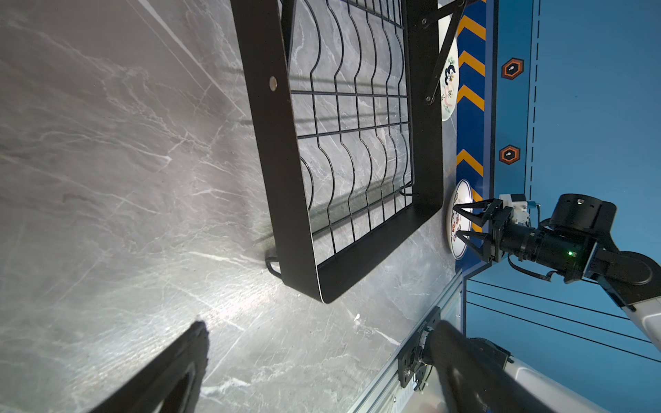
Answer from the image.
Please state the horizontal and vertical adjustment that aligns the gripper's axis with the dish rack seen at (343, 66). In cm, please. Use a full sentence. The alignment correction needed for the dish rack seen at (343, 66) in the tool frame is 2.9 centimetres right and 10.0 centimetres up.
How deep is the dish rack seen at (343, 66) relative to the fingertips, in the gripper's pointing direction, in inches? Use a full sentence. The gripper's remaining advance to be level with the dish rack seen at (343, 66) is 10.2 inches.
